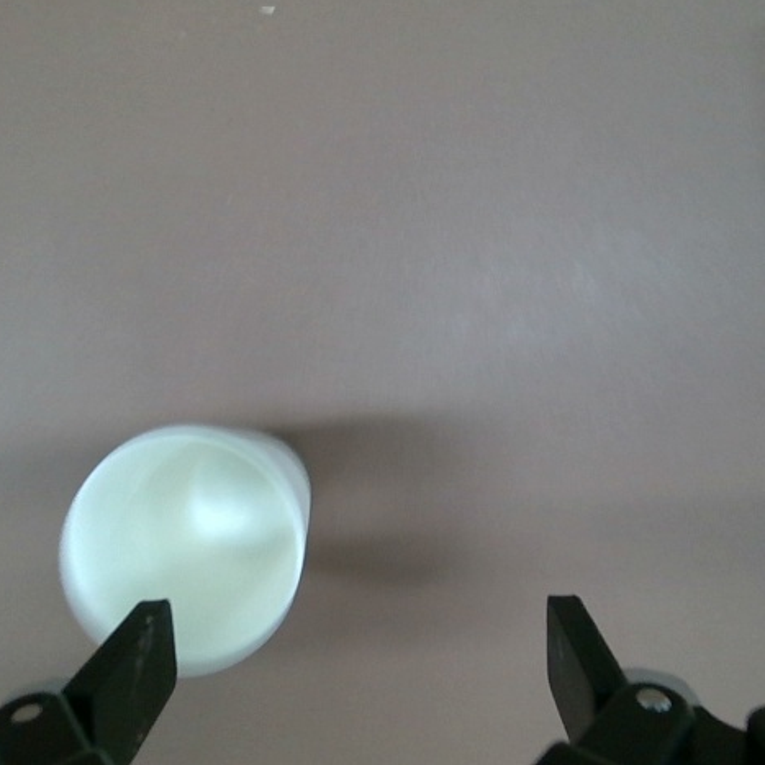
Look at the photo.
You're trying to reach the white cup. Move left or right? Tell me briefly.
My answer: left.
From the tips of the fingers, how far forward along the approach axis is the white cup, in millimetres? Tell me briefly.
Estimated 98 mm.
